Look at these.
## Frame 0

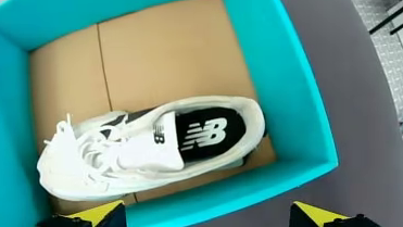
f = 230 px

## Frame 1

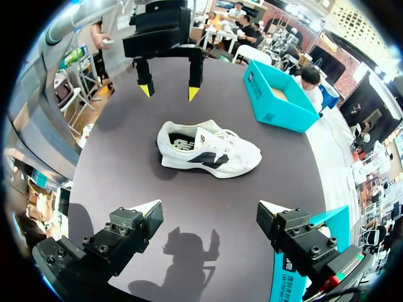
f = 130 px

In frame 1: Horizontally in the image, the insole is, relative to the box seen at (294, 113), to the left.
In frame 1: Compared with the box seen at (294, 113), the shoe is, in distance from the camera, closer.
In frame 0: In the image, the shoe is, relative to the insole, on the left.
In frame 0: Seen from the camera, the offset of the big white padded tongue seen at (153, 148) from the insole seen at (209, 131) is 5.0 cm to the left, 1.2 cm down and 6.9 cm back.
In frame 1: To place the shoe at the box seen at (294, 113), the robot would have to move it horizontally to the right in the image.
